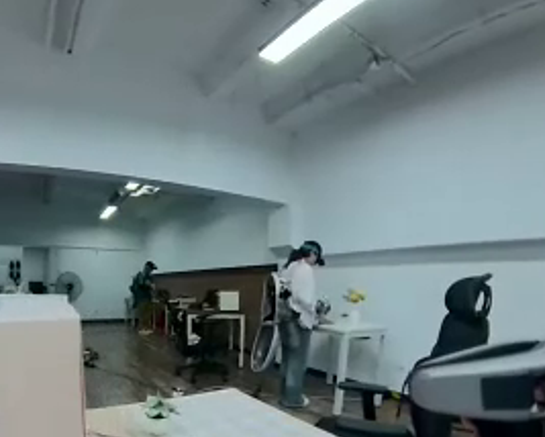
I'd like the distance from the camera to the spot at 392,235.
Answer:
about 3.04 metres
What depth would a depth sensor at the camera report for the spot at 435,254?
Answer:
about 2.77 metres
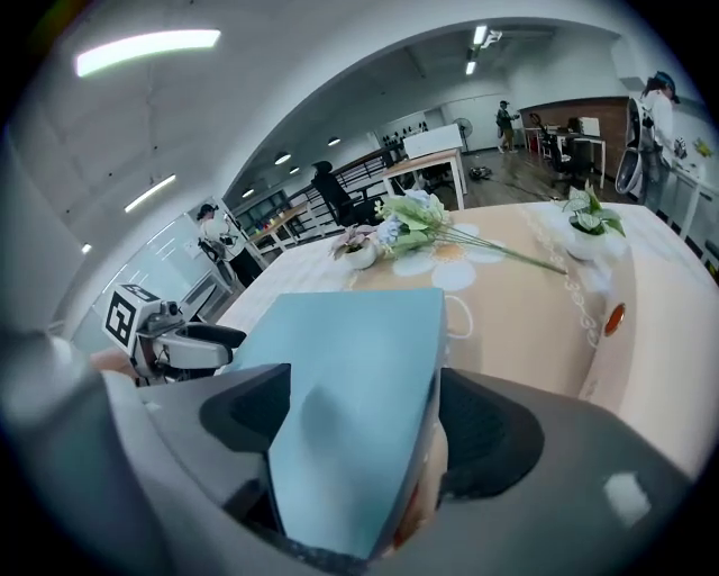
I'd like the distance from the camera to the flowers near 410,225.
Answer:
about 0.25 metres
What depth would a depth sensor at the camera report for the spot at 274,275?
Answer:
about 0.53 metres
